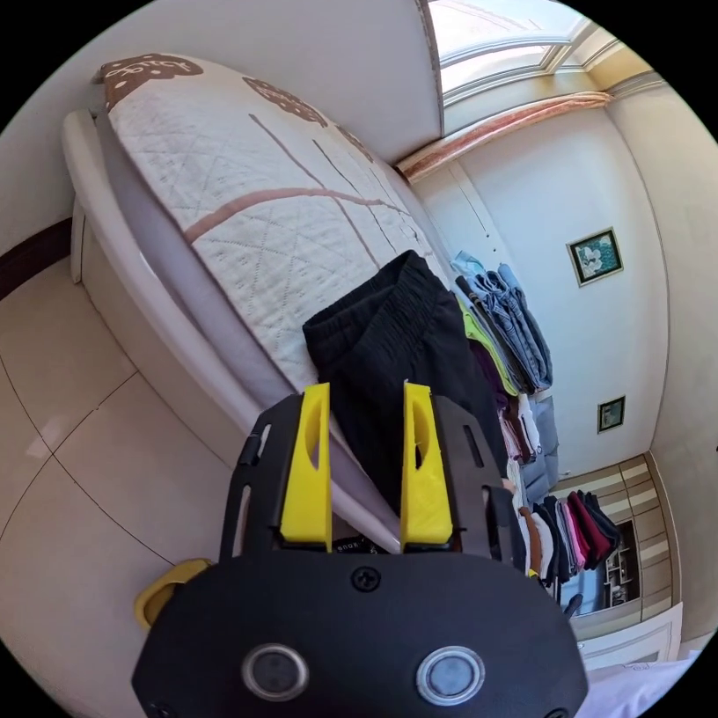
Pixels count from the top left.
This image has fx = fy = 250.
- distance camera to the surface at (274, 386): 11.0 in.
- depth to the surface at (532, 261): 96.0 in.
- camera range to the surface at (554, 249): 89.0 in.
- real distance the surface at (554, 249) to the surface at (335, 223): 127.8 in.
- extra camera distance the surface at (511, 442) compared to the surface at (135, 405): 20.7 in.
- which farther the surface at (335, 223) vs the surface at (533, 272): The surface at (533, 272).
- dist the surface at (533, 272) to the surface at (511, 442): 95.2 in.
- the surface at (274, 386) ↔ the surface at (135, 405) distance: 28.6 in.
